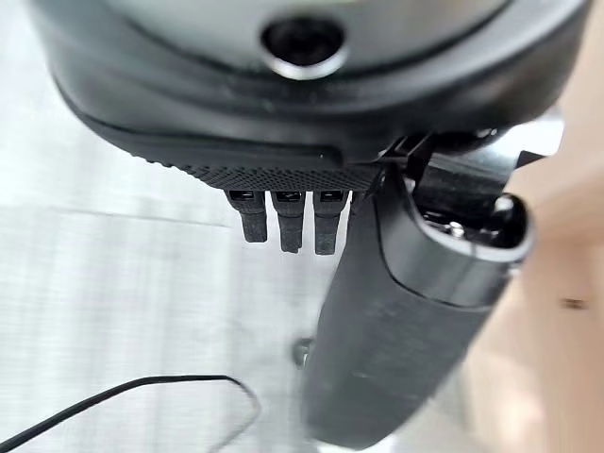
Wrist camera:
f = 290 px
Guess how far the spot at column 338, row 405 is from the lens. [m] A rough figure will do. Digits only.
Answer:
0.08
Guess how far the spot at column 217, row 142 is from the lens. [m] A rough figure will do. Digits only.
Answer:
0.06
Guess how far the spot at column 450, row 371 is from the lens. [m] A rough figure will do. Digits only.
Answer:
0.07
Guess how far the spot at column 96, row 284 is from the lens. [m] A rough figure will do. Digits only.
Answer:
0.53
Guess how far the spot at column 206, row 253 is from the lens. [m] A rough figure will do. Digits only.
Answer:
0.58
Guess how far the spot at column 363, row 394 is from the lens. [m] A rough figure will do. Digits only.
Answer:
0.07
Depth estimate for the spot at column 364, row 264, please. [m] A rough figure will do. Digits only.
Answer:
0.06
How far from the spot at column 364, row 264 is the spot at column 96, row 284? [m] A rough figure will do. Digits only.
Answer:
0.63
